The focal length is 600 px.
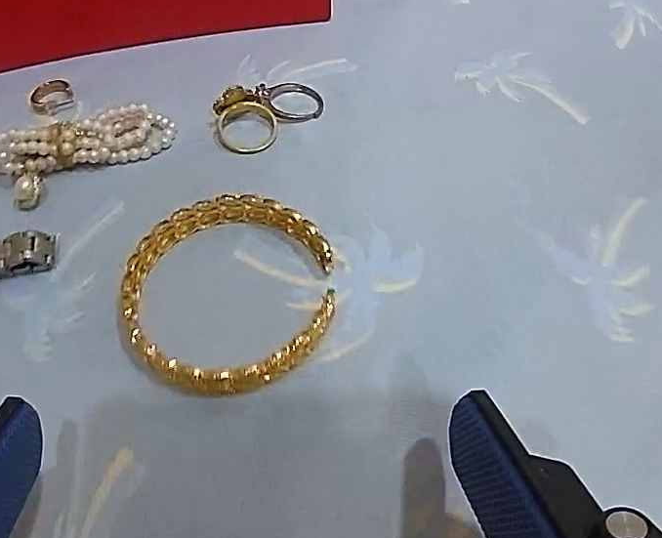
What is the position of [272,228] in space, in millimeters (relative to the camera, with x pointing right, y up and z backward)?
(-17, 11, -173)

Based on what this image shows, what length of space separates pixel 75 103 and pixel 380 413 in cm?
16.5

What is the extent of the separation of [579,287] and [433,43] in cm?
12.4

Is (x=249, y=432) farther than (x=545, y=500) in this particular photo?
Yes

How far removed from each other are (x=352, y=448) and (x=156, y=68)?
0.551ft

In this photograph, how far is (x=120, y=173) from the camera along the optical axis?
0.616 feet

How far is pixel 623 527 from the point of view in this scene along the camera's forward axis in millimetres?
75

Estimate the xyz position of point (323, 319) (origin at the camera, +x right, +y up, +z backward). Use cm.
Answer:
(-0.2, -1.3, -15.0)

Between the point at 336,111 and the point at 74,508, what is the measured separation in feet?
0.49

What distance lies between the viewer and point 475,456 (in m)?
0.11

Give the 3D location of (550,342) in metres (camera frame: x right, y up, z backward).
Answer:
(0.057, -0.019, -0.149)

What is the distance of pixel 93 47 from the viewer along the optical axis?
0.755 feet

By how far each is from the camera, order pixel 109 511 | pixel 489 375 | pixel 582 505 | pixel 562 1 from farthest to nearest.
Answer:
pixel 562 1 → pixel 489 375 → pixel 109 511 → pixel 582 505

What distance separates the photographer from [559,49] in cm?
23.2

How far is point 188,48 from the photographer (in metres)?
0.23

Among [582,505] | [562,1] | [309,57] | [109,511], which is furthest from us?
[562,1]

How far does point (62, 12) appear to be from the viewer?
0.699 ft

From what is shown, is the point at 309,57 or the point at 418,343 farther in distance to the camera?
the point at 309,57

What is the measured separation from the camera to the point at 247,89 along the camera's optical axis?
21.5cm

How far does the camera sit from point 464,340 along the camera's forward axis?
0.15 meters

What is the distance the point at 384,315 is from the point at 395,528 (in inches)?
2.17

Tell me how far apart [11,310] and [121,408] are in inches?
1.91

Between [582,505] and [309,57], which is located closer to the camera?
[582,505]
